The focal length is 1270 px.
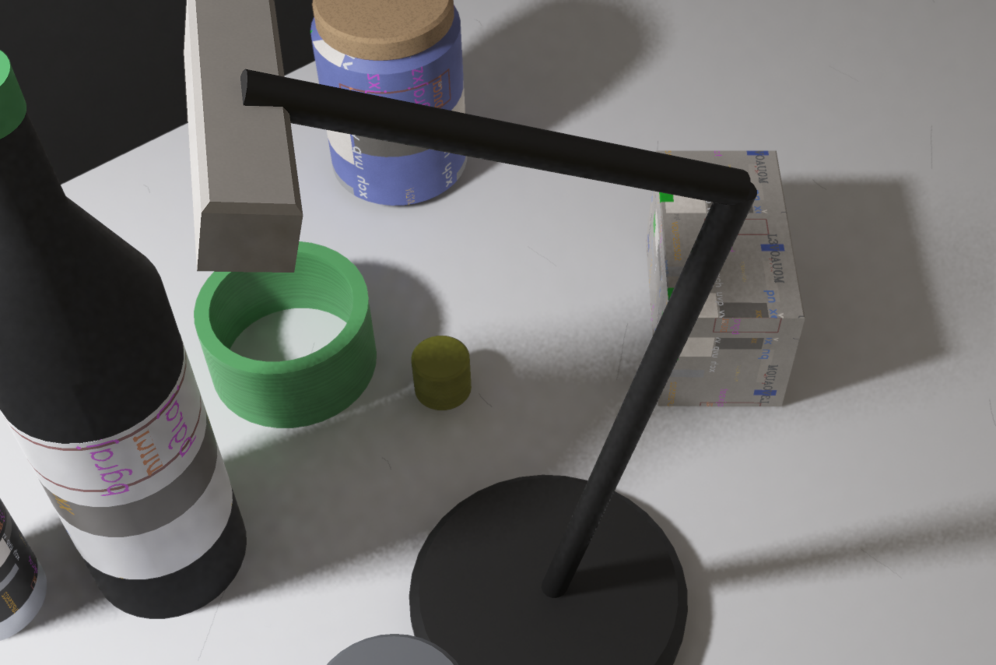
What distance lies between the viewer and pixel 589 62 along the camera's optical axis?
2.839 feet

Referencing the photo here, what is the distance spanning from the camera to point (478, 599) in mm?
595

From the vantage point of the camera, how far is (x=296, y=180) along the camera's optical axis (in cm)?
32.8

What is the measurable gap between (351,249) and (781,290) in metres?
0.263

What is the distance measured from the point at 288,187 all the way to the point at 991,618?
437 mm

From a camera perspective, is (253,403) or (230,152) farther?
(253,403)

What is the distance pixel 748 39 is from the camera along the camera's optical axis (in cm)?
87.8

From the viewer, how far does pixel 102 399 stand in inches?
18.89

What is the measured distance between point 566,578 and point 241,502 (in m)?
0.179

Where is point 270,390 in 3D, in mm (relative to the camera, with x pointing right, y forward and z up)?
(-117, 654, -30)

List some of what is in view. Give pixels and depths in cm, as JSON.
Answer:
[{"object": "box", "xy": [742, 298], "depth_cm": 63.2}]

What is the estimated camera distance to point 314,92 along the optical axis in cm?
34.6

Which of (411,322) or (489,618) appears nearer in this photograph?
(489,618)

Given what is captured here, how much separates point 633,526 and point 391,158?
26.6cm

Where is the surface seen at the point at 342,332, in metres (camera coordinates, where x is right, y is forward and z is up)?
(-0.080, 0.659, 0.000)

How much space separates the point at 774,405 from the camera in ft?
2.235

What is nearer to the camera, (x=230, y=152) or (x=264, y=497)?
(x=230, y=152)

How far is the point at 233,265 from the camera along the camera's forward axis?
32.9cm
